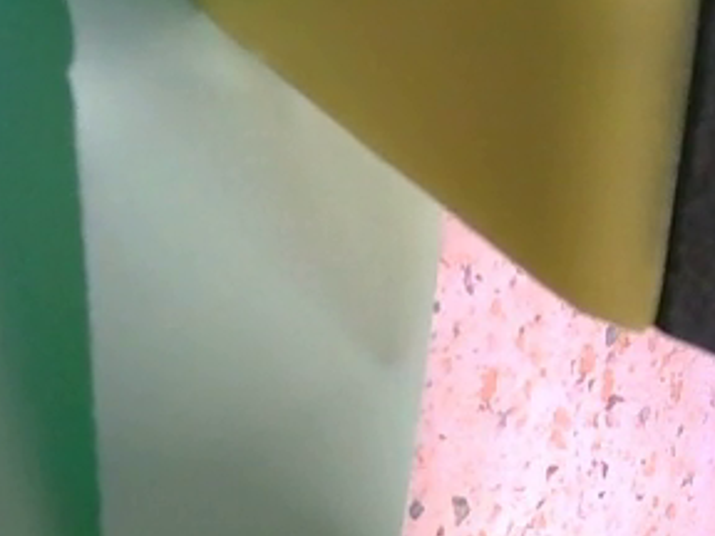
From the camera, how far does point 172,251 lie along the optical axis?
0.070 m

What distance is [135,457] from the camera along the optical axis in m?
0.069

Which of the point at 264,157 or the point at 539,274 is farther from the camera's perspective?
the point at 264,157

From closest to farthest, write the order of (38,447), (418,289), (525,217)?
(525,217), (38,447), (418,289)

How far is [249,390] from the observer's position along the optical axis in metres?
0.075

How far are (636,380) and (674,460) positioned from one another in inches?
0.82

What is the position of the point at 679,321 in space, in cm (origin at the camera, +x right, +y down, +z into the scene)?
(1.5, 0.3, 4.5)

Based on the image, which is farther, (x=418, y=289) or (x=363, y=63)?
(x=418, y=289)

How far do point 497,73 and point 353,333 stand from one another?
41mm

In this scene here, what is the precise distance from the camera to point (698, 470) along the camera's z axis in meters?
0.149

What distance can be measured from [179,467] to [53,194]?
21 millimetres

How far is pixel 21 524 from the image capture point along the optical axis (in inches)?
2.59

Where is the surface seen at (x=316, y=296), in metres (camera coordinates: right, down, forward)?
(-0.003, 0.002, 0.079)

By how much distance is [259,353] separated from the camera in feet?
0.246

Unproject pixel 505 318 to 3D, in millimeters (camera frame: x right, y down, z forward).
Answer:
(16, 6, 104)

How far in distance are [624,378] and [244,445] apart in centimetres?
6.8

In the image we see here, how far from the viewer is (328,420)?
81 millimetres

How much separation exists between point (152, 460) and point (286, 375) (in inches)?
0.51

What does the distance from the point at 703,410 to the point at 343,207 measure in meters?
0.091

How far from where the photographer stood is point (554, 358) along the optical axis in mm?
113

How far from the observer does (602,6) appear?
39 millimetres

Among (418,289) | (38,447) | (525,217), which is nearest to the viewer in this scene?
(525,217)

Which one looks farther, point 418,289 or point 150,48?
point 418,289
